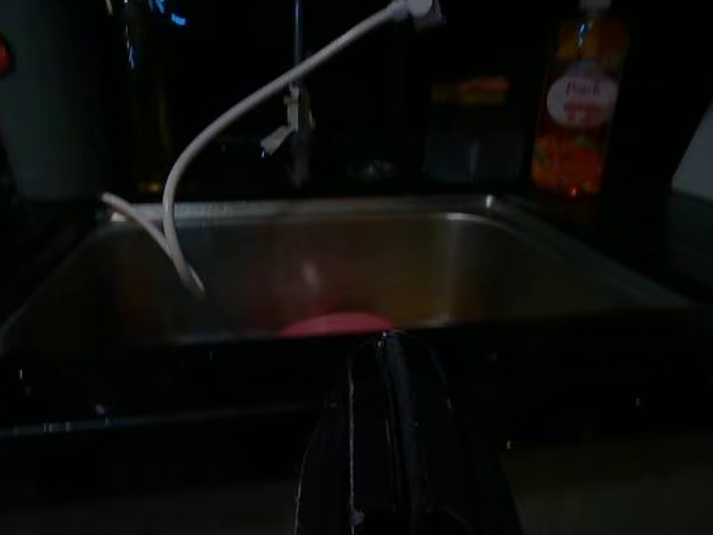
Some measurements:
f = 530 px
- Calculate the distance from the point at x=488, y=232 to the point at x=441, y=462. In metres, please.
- 0.64 m
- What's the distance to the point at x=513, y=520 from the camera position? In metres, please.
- 0.07 m
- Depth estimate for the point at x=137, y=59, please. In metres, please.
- 0.63 m
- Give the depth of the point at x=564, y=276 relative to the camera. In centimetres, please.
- 56 cm
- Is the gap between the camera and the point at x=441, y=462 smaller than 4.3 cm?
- no
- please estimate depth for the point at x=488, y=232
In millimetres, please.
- 691 mm
